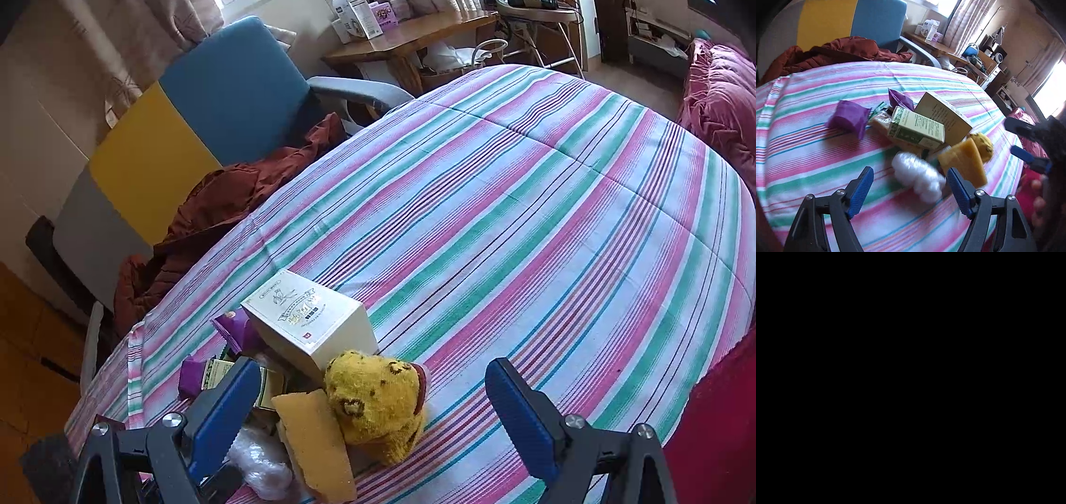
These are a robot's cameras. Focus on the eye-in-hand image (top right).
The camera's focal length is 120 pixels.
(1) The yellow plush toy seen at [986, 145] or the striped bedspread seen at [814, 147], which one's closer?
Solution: Going with the striped bedspread.
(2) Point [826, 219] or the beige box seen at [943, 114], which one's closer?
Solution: Going with point [826, 219].
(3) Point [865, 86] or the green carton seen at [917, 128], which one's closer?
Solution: Going with the green carton seen at [917, 128].
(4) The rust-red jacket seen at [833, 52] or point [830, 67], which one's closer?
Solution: Going with point [830, 67].
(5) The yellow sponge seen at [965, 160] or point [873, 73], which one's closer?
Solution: Going with the yellow sponge seen at [965, 160].
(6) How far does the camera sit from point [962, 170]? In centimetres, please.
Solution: It's 14.4 centimetres away.
